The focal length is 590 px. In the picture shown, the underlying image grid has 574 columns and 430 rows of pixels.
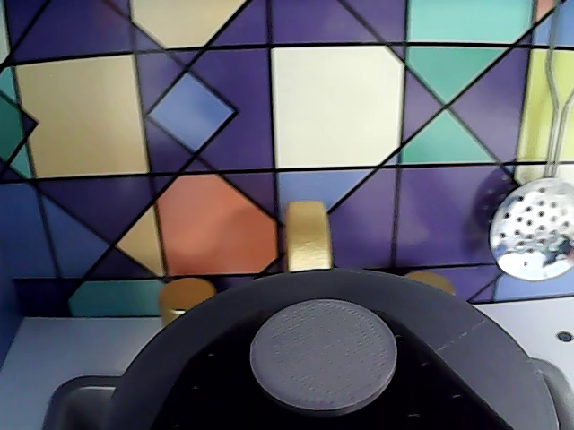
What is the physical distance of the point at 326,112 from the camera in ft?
0.939

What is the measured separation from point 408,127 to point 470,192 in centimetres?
5.0

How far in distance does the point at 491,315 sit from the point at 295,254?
14.8 centimetres

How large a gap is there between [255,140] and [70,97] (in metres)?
0.094

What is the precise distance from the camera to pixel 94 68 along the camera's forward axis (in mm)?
276

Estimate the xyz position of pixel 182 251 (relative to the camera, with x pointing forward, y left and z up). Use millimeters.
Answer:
(326, 69, -22)

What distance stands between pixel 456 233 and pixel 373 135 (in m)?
0.075

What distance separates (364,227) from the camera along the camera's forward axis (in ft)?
1.042

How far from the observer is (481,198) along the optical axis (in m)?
0.308

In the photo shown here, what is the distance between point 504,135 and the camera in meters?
0.291

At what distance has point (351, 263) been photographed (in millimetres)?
329

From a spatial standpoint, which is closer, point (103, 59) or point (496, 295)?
point (103, 59)

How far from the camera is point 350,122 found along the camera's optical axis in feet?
0.946

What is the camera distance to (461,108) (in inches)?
11.20

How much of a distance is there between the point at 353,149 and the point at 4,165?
18.5 centimetres

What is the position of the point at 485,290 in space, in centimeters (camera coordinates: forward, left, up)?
(33.9, -10.4, -4.6)

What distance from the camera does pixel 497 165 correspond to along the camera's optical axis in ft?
0.981

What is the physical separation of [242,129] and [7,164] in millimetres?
129

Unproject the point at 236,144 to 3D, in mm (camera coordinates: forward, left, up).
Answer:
(294, 36, 34)
